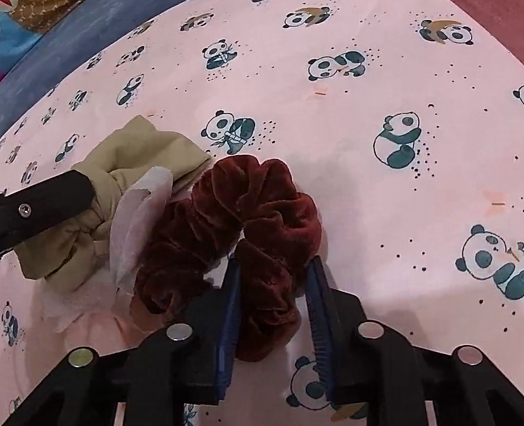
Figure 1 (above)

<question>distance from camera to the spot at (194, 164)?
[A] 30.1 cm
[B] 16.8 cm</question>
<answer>B</answer>
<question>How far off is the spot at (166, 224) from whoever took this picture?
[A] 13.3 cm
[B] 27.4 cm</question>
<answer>A</answer>
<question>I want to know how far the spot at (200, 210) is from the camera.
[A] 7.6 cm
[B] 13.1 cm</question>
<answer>B</answer>
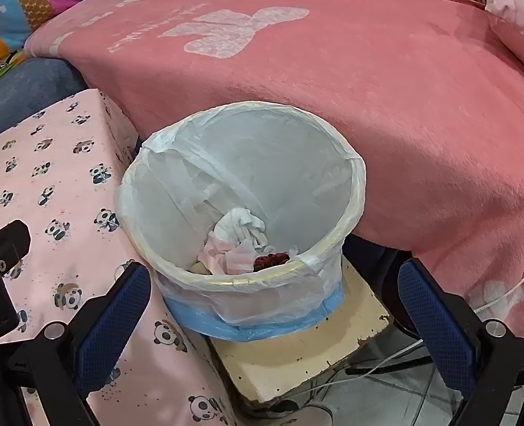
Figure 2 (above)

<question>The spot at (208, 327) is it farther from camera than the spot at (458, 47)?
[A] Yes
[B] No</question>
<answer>B</answer>
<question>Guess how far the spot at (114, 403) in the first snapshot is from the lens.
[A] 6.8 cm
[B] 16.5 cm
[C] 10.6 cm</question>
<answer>A</answer>
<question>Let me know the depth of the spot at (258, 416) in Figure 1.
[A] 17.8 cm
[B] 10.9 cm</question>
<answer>B</answer>
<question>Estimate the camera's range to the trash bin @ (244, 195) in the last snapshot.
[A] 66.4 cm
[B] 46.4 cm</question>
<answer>B</answer>
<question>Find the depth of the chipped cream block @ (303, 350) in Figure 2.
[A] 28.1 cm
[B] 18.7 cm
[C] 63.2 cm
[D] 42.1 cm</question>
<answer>D</answer>
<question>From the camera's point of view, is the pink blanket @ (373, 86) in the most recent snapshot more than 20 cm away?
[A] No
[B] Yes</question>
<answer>B</answer>
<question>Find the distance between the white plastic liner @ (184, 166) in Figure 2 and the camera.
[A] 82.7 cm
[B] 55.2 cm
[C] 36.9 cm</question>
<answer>C</answer>
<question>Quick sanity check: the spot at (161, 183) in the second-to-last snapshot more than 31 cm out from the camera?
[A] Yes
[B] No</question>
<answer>B</answer>
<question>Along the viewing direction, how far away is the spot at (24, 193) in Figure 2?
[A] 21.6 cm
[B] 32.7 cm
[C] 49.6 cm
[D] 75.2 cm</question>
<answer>B</answer>
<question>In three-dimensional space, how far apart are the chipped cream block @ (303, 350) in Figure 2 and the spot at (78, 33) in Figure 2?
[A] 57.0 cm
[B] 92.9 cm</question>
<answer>B</answer>
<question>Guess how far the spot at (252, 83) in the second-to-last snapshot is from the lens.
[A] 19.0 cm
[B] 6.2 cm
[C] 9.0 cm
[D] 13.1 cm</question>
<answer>A</answer>
